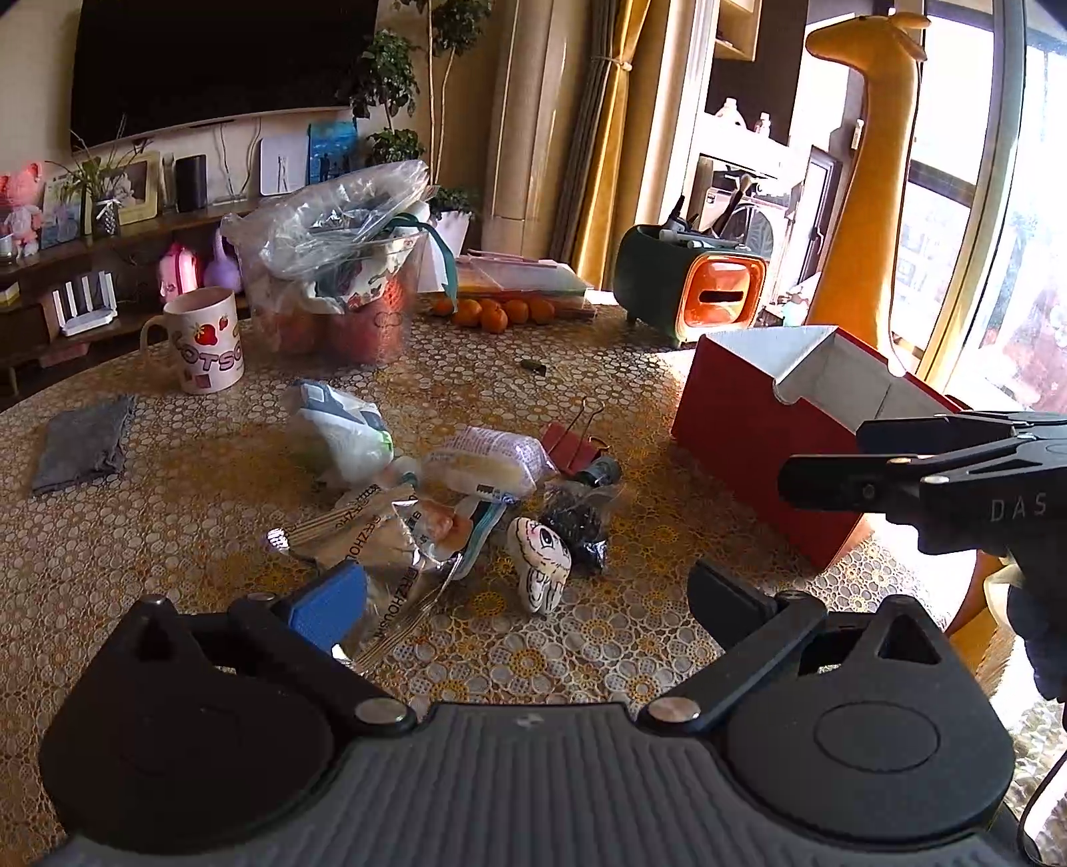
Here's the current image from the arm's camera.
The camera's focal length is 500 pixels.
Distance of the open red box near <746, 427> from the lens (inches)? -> 15.6
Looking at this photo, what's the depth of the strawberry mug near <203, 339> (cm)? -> 41.4
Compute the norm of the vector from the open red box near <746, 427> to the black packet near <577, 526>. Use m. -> 0.184
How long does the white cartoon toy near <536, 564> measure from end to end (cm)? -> 5.8
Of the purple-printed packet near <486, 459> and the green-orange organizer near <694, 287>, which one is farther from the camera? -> green-orange organizer
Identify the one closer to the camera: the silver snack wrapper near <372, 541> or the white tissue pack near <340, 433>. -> silver snack wrapper
